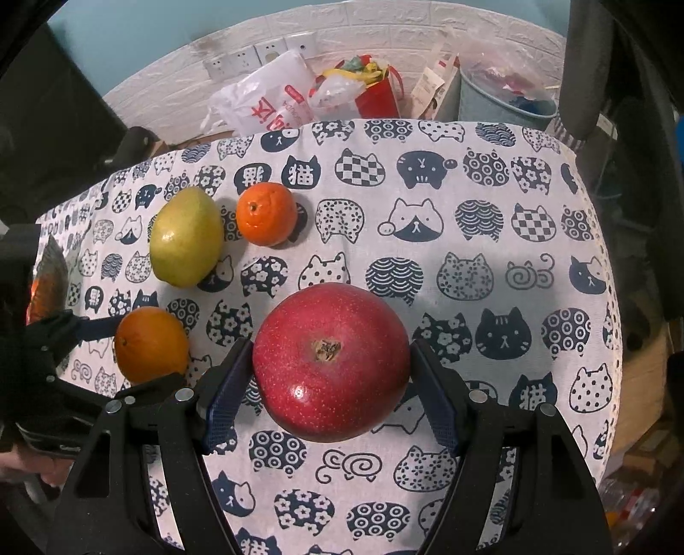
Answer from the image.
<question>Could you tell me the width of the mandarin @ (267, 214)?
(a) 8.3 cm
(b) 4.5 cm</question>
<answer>b</answer>
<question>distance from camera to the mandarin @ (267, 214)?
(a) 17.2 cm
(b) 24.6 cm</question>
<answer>a</answer>
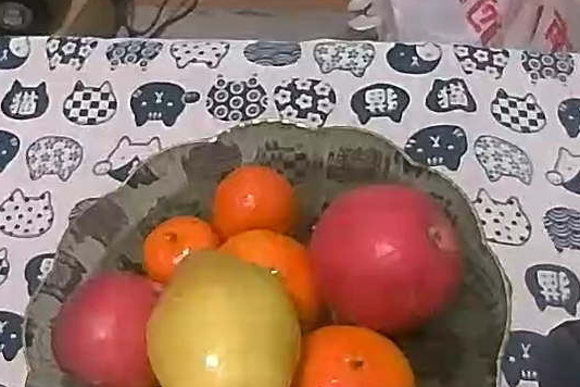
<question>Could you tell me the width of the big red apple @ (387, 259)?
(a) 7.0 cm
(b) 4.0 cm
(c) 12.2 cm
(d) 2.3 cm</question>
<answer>a</answer>
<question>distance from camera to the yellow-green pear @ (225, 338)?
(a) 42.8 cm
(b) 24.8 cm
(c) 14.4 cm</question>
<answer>b</answer>
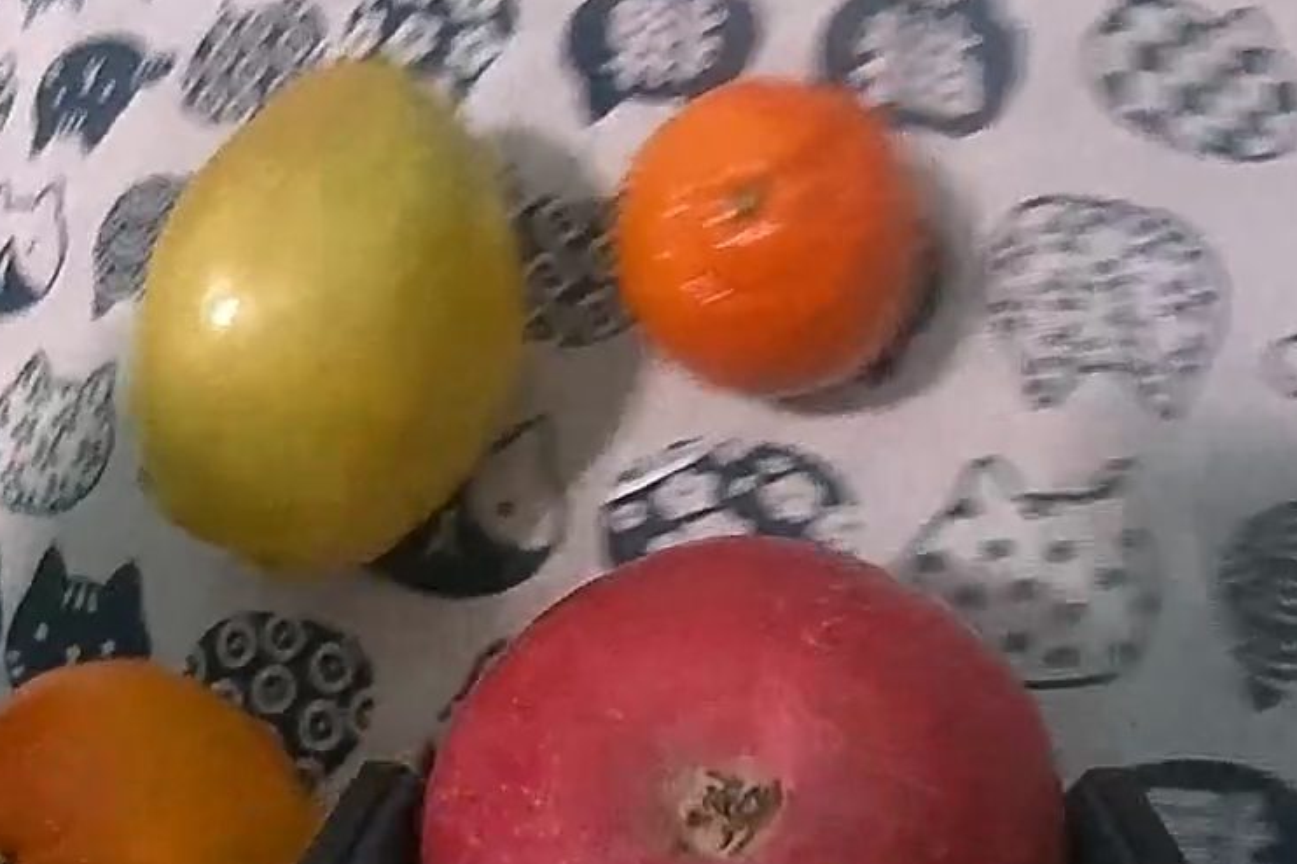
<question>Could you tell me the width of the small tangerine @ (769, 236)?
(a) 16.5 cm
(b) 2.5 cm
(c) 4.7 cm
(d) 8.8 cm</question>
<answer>c</answer>
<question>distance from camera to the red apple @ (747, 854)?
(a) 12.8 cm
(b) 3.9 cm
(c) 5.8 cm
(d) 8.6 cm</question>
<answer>d</answer>
